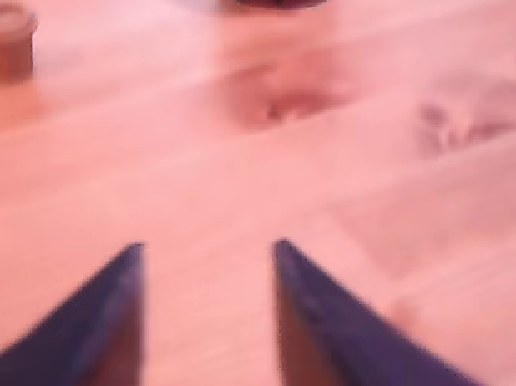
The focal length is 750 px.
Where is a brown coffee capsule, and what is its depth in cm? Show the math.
Position in the image: (5, 25)
Edges: (5, 2), (5, 81)
Apparent span = 81 − 2 = 79 px
Physical span ≈ 3.7 cm
Depth = focal length × physical span / apparent span = 750 × 3.7 / 79 = 35.1 cm
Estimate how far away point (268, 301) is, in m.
0.250
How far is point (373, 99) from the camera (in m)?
0.340
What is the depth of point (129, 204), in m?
0.289
